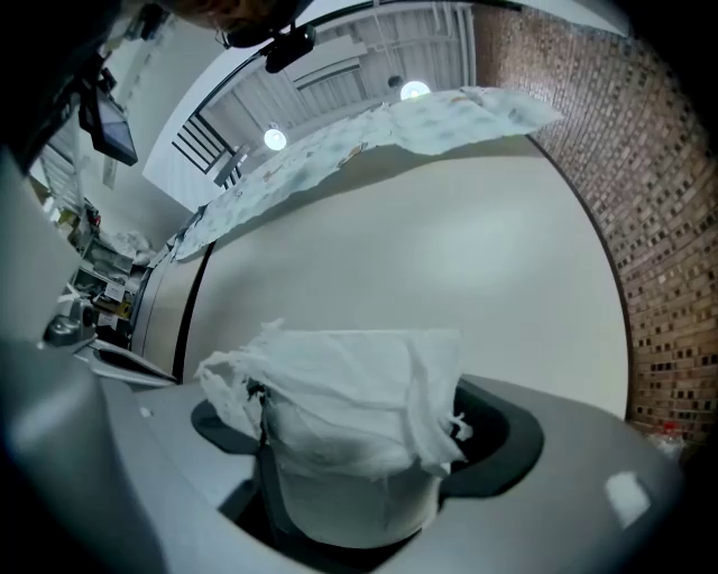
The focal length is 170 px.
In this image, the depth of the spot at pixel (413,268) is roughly 0.167 m.
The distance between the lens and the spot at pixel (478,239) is 0.149 m.
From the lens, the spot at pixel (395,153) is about 0.214 m away.
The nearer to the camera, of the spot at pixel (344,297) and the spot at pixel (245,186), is the spot at pixel (344,297).
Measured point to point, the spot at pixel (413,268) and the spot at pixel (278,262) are 0.211 m apart.
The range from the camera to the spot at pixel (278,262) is 0.261 m.
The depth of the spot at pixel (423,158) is 0.220 m.
